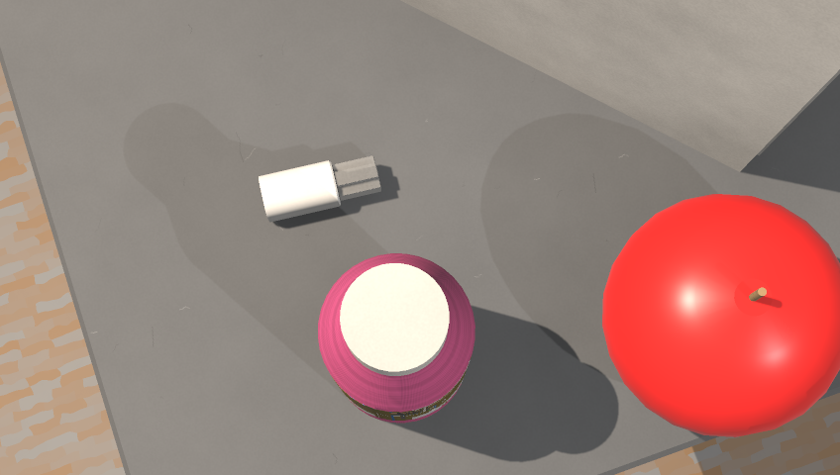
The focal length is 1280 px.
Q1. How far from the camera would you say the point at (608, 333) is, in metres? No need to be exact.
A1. The camera depth at the point at (608, 333) is 0.40 m.

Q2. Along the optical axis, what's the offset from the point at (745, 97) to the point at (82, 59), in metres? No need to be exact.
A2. The depth gap between the point at (745, 97) and the farther point at (82, 59) is 0.07 m.

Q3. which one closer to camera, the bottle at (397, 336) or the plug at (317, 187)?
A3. Between the bottle at (397, 336) and the plug at (317, 187), the one that comes first in depth is the bottle.

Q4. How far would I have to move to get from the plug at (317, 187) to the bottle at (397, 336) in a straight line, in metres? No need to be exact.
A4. The vector from the plug at (317, 187) to the bottle at (397, 336) has a length of 0.11 m.

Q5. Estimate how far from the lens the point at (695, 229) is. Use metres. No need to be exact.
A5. The point at (695, 229) appears at a camera distance of 0.39 m.

